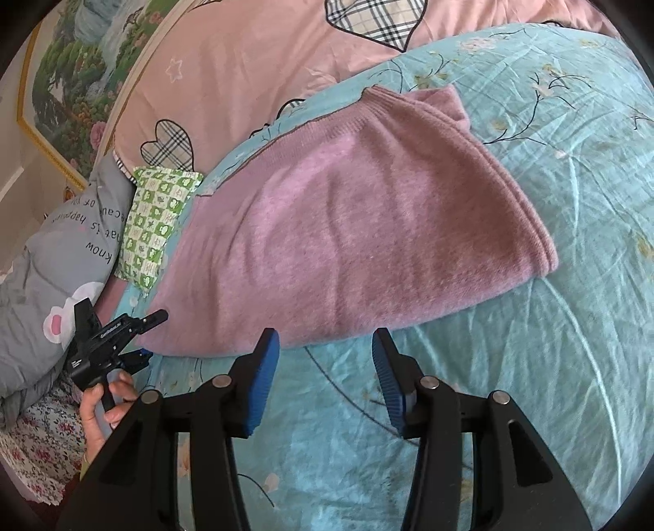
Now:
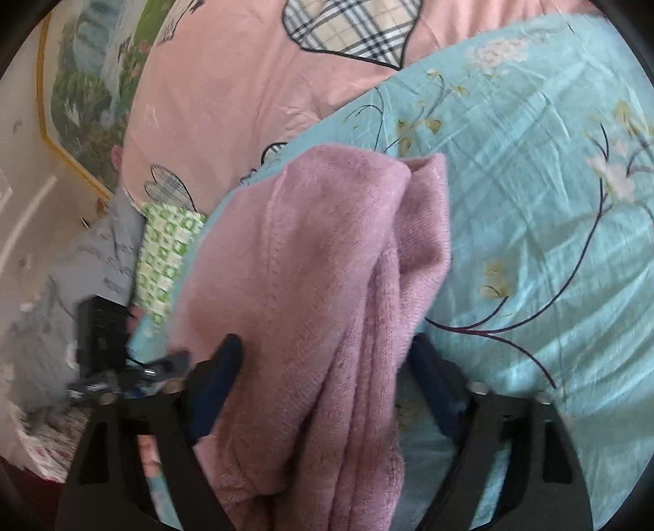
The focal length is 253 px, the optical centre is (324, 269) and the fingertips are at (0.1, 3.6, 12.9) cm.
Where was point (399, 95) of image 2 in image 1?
[411, 63]
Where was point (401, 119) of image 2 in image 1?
[416, 75]
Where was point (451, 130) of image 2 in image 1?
[454, 77]
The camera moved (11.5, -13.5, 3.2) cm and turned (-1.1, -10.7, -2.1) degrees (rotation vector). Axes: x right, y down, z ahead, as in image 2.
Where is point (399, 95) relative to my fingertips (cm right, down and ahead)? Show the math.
Match in image 1: (411, 63)
Lens distortion: too large to triangulate
Depth ≈ 19.9 cm
Right of the camera ≈ 7.4 cm
Down from the camera ≈ -17.3 cm
Offset = (right, down, depth) - fingertips = (7.4, -17.3, 19.9) - (0.1, 3.6, 12.9) = (7.3, -20.9, 7.0) cm
Would the fingertips close on that exact spot? no
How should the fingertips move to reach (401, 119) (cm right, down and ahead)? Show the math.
Match in image 1: (416, 75)
Lens distortion: too large to triangulate
Depth ≈ 18.8 cm
Right of the camera ≈ 6.8 cm
Down from the camera ≈ -13.4 cm
Offset = (right, down, depth) - fingertips = (6.8, -13.4, 18.8) - (0.1, 3.6, 12.9) = (6.7, -17.0, 5.9) cm
Would the fingertips close on that exact spot? no
